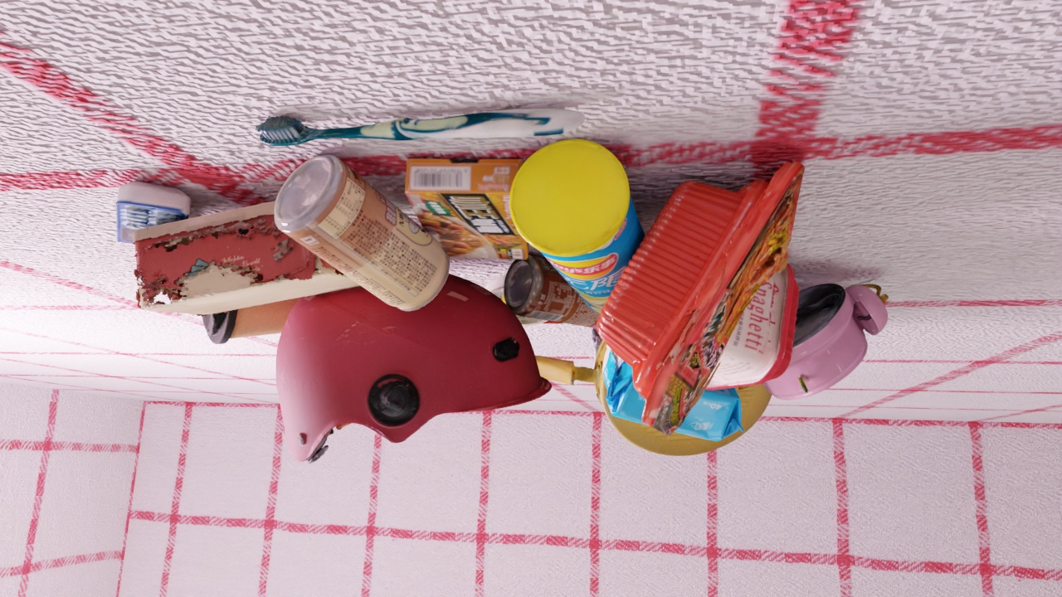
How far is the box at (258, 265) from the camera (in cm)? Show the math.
Opposite edges: (138, 304), (329, 265)
Actual size ≈ 14.9 cm
Size in the image = sqrt((329 - 138)^2 + (304 - 265)^2) = 195 px
Focal length ≈ 760 px
Distance = focal length * actual size / size in the image = 760 * 14.9 / 195 = 58.1 cm
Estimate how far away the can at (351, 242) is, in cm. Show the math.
Opposite edges: (286, 179), (442, 287)
Actual size ≈ 12.8 cm
Size in the image = sqrt((442 - 286)^2 + (287 - 179)^2) = 190 px
Distance = focal length * actual size / size in the image = 760 * 12.8 / 190 = 51.2 cm
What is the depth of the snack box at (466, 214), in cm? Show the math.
Opposite edges: (406, 164), (521, 163)
Actual size ≈ 8.3 cm
Size in the image = sqrt((521 - 406)^2 + (164 - 163)^2) = 115 px
Distance = focal length * actual size / size in the image = 760 * 8.3 / 115 = 54.9 cm
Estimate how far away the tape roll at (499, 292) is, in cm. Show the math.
Opposite edges: (492, 279), (538, 325)
Actual size ≈ 6.7 cm
Size in the image = sqrt((538 - 492)^2 + (325 - 279)^2) = 65 px
Distance = focal length * actual size / size in the image = 760 * 6.7 / 65 = 78.3 cm
